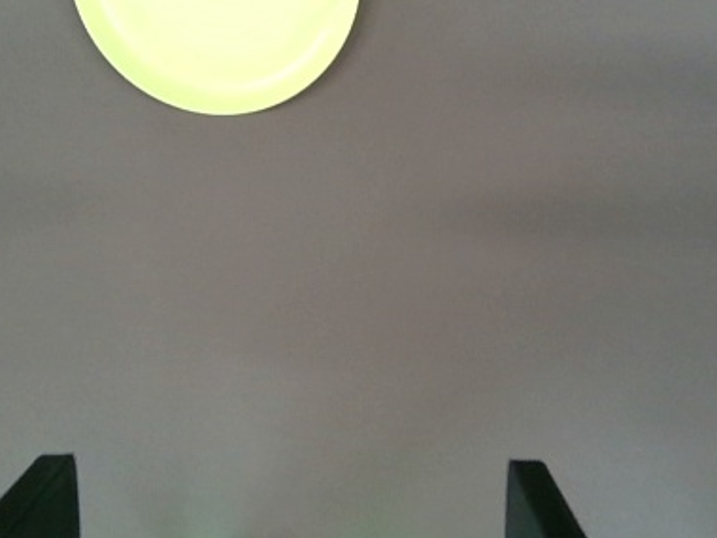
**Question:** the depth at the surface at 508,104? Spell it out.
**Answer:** Fifty centimetres.

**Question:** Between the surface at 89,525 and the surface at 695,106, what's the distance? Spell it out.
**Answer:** Sixty-two centimetres.

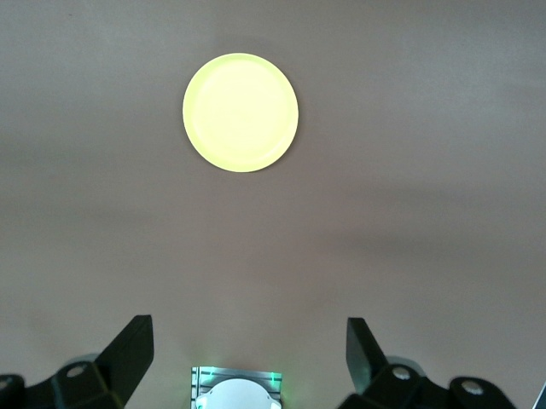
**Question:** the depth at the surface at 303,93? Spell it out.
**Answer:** Fifty-three centimetres.

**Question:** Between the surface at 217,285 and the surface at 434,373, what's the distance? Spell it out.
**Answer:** Fifty centimetres.

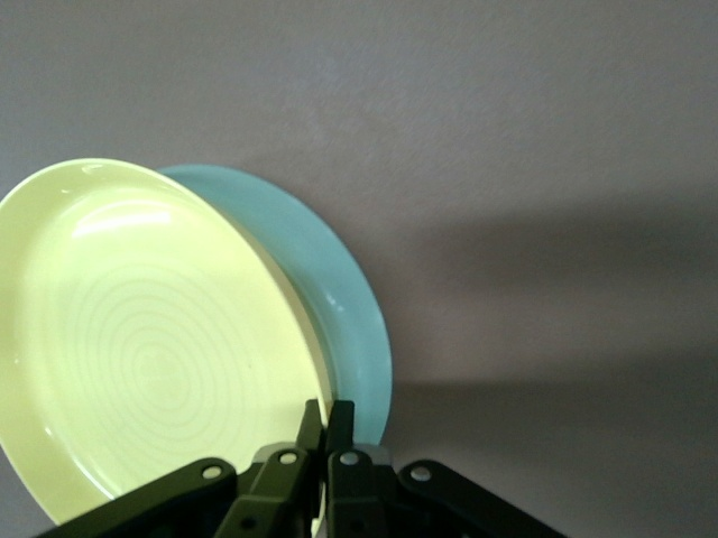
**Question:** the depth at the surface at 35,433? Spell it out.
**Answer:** Twenty-two centimetres.

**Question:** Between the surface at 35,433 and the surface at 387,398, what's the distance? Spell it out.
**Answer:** Eighteen centimetres.

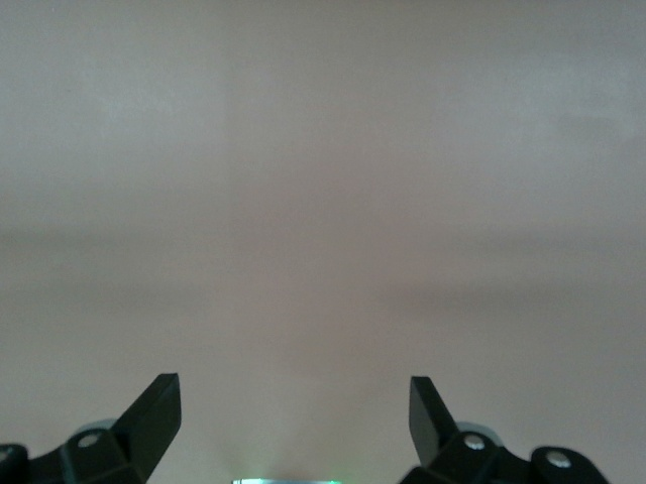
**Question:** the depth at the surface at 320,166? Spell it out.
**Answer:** Fifty-six centimetres.

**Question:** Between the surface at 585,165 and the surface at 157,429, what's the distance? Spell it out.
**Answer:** Sixty-three centimetres.

